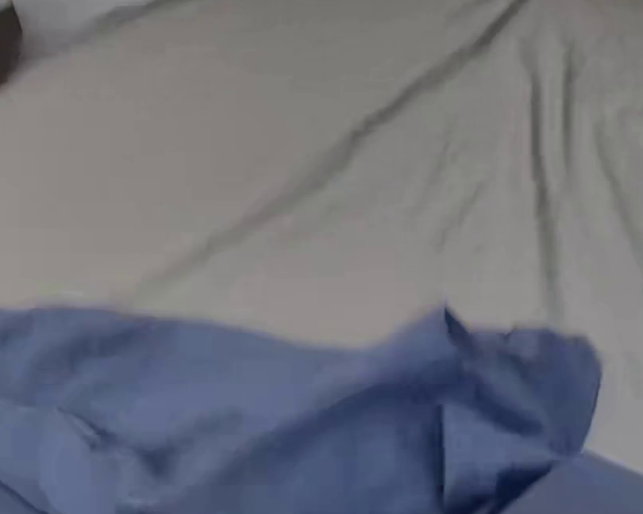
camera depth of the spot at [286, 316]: 0.268 m
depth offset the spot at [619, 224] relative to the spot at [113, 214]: -0.142 m
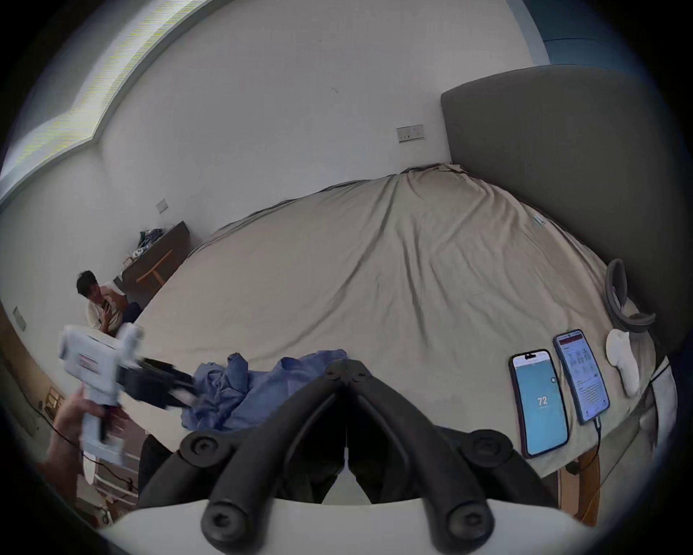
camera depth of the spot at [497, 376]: 0.227 m
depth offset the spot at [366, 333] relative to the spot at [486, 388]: 0.142 m
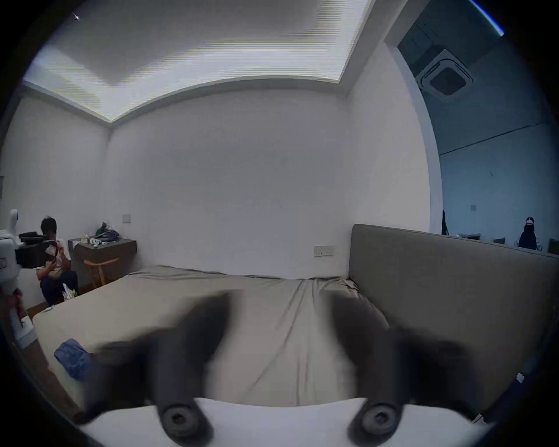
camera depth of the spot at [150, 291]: 0.887 m
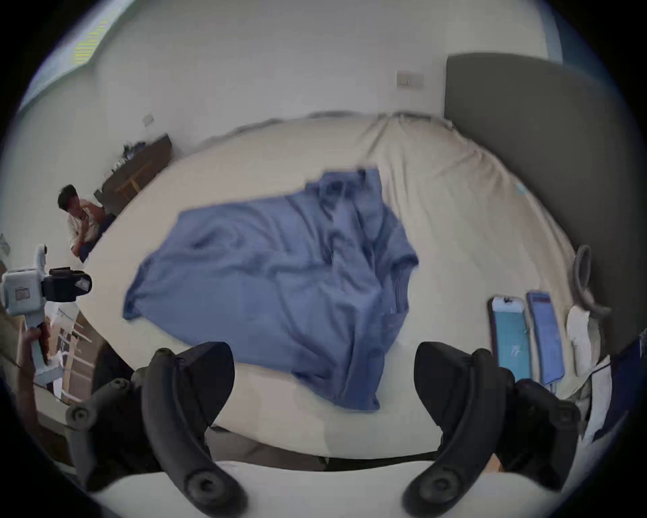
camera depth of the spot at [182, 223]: 0.430 m
